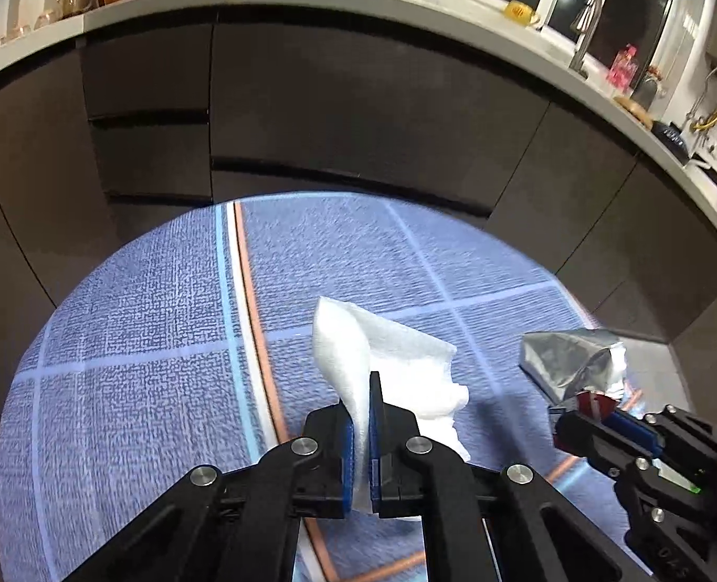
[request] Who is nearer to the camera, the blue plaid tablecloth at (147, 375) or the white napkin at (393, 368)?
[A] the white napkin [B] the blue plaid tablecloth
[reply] [A] the white napkin
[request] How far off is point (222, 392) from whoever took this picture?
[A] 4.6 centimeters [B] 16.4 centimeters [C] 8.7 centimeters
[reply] [B] 16.4 centimeters
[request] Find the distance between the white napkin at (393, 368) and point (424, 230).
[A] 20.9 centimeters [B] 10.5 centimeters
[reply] [A] 20.9 centimeters
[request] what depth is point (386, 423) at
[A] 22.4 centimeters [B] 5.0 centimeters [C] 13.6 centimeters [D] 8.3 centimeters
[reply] [D] 8.3 centimeters
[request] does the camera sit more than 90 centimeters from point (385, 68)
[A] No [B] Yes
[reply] [A] No
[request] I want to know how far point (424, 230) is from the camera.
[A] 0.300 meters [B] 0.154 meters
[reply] [A] 0.300 meters
